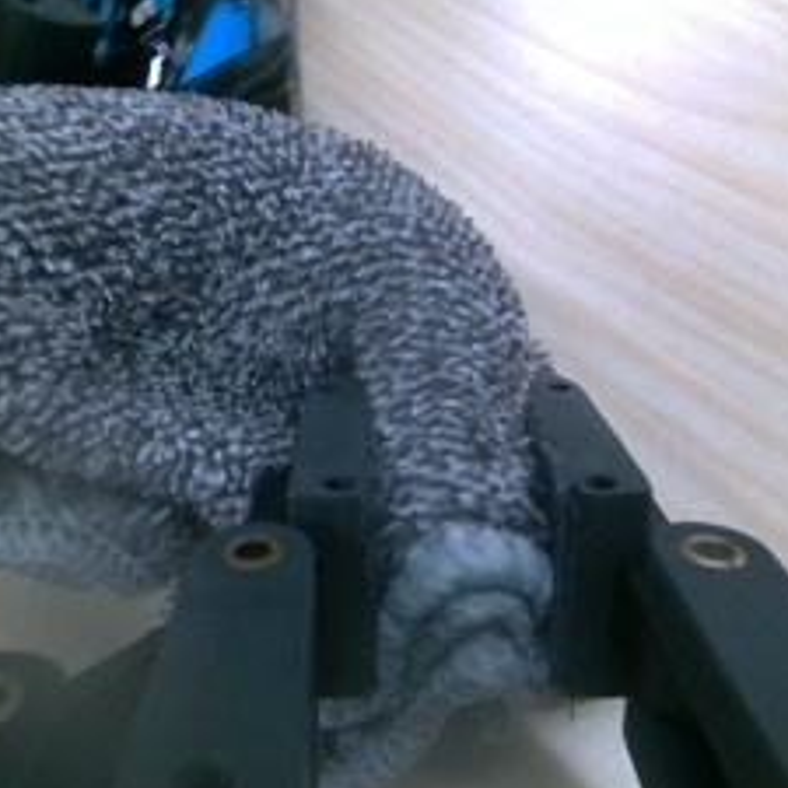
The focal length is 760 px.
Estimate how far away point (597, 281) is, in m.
0.145
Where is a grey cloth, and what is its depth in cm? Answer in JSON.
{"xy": [89, 264], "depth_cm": 8.1}
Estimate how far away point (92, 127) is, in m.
0.084
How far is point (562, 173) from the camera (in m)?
0.159
